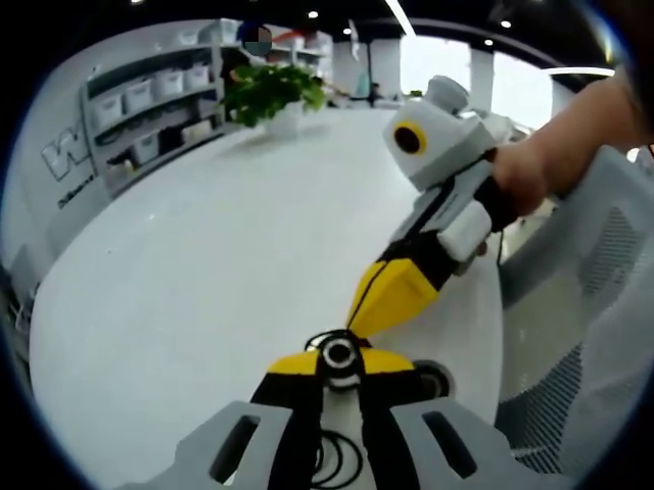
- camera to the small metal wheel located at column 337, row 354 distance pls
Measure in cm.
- Looks like 11.9 cm.
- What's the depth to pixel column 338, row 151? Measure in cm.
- About 49.0 cm from the camera.
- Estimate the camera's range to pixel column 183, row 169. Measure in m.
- Estimated at 0.577 m.
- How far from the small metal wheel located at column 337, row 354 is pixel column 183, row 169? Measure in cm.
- It's about 77.1 cm.
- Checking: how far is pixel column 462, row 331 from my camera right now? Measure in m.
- I'd say 0.143 m.
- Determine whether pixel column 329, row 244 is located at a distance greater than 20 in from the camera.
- no
